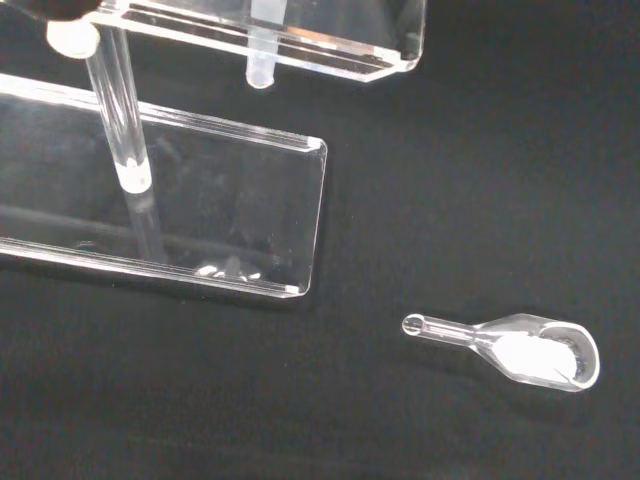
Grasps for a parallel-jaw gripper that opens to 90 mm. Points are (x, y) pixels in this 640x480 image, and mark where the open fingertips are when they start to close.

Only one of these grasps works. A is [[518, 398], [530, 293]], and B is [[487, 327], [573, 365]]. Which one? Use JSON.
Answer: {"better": "A", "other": "too_narrow"}

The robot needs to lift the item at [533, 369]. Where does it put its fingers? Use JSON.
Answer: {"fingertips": [[525, 392], [534, 302]]}

